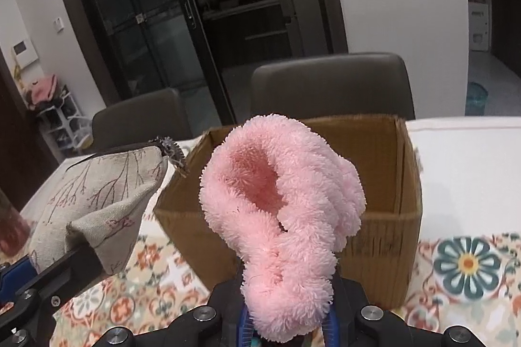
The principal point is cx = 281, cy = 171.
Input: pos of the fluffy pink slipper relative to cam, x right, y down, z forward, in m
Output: [0.000, -0.004, 0.096]
